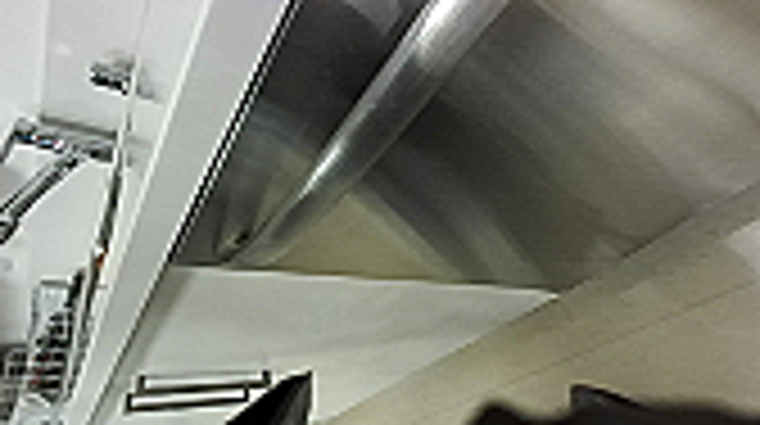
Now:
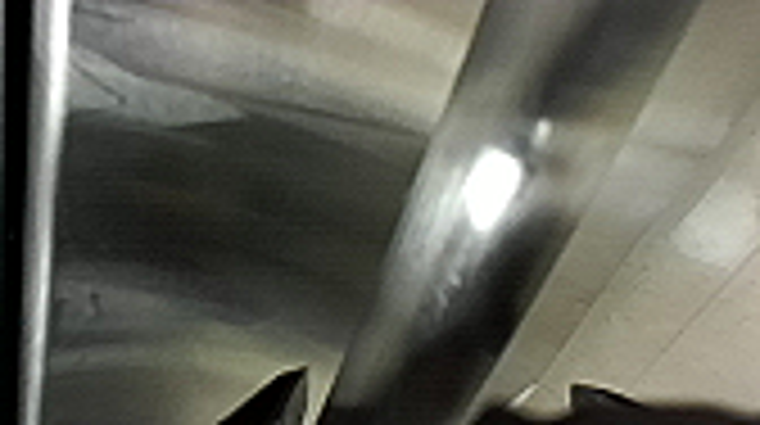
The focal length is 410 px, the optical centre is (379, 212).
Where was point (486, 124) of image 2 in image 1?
out of view
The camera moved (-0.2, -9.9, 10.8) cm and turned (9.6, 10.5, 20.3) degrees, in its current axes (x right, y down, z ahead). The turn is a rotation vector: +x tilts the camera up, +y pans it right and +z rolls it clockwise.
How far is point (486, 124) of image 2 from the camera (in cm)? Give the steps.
Same point in image 1: out of view, so can't triangulate
Estimated depth ≈ 9.4 cm
